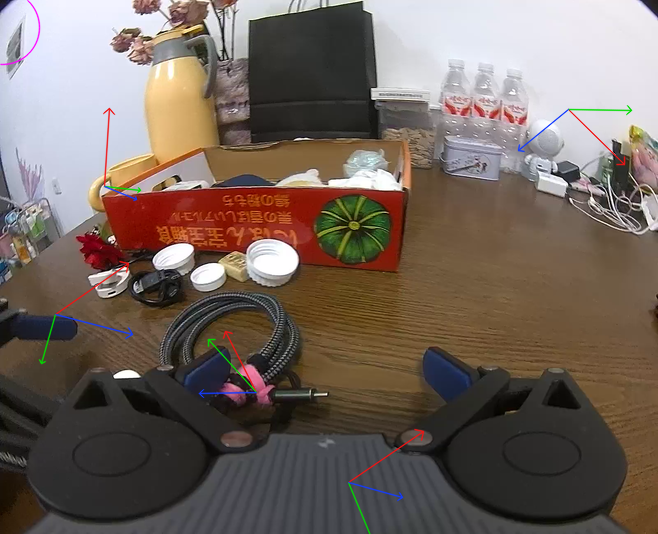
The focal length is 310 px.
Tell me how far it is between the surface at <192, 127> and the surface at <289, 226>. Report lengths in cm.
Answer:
38.8 cm
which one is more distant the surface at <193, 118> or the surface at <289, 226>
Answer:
the surface at <193, 118>
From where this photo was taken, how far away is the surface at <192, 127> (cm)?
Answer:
47.1 cm
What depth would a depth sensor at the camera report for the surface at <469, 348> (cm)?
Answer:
17.7 cm
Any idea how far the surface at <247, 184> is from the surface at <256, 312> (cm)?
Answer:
19.7 cm
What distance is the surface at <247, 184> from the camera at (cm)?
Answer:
35.0 cm
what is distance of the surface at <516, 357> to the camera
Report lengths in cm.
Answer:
16.6 cm
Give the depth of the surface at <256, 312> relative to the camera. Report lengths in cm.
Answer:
21.5 cm
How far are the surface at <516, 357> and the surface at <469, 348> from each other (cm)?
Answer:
3.4 cm
